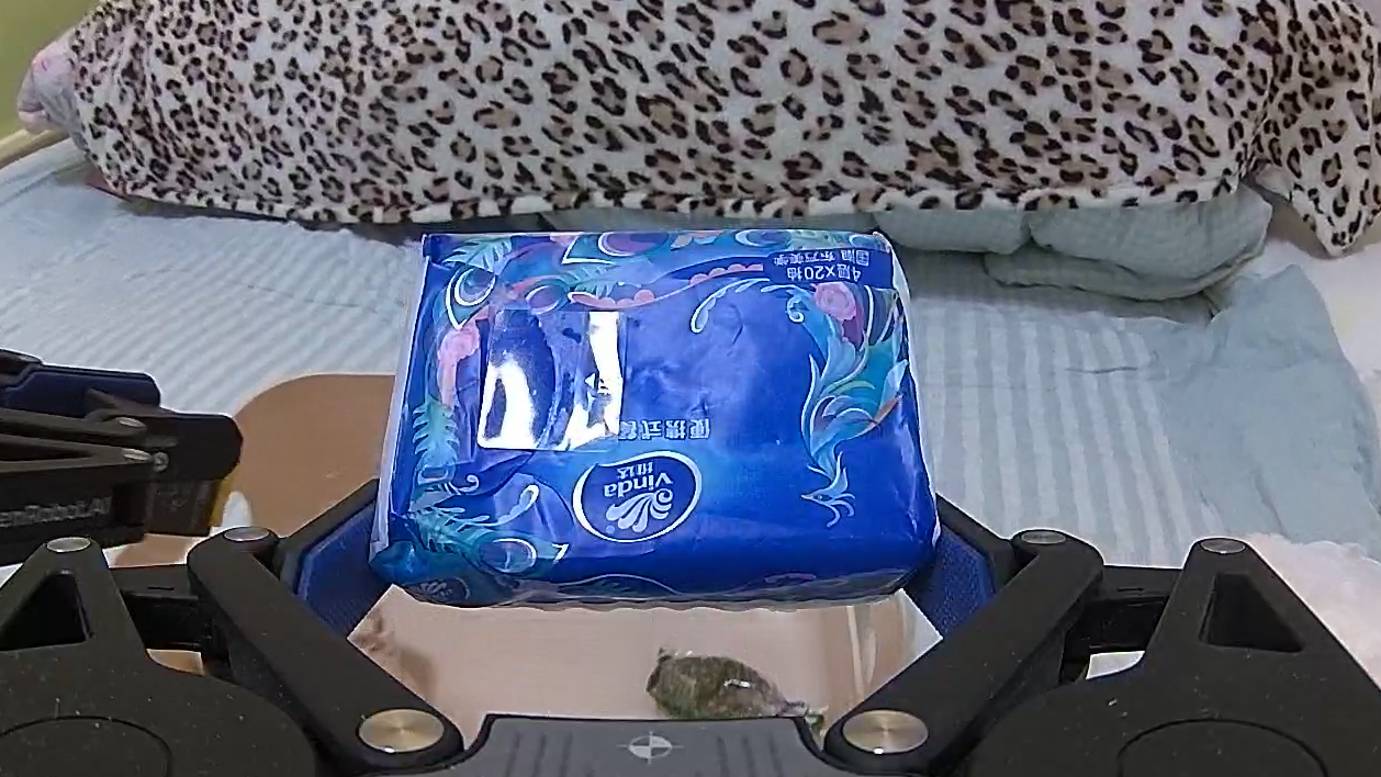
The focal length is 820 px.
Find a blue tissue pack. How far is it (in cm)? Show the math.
Position in the image: (654, 413)
Edges: (390, 418), (918, 418)
Apparent size = 918 - 390 = 528 px
True size ≈ 7.8 cm
Depth = focal length × true size / apparent size = 820 × 7.8 / 528 = 12.1 cm
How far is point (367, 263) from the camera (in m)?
0.740
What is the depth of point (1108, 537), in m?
0.425
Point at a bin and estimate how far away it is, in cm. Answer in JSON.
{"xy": [292, 413], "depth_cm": 39.5}
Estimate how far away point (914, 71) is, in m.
0.603
